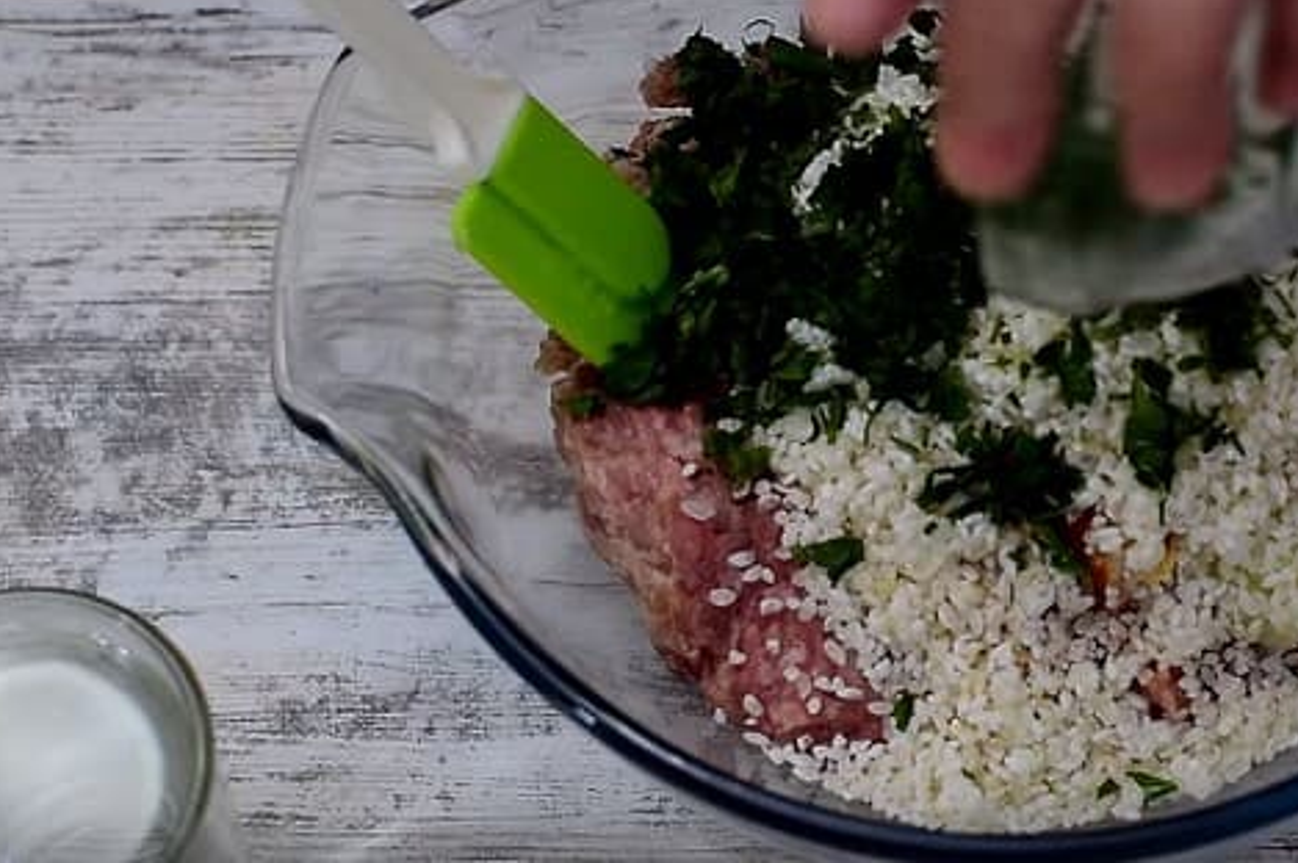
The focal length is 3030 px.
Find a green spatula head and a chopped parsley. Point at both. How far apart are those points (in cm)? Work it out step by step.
Green spatula head: pixel (565, 236), depth ≈ 53.6 cm
Chopped parsley: pixel (798, 253), depth ≈ 54.8 cm
Gap across the image ≈ 4.1 cm
Depth gap = 54.8 - 53.6 = 1.2 cm
Distance = sqrt(gap across the image^2 + depth gap^2) = sqrt(4.1^2 + 1.2^2) = 4.3 cm
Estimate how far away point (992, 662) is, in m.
0.531
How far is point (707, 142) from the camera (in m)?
0.574
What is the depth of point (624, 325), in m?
0.553
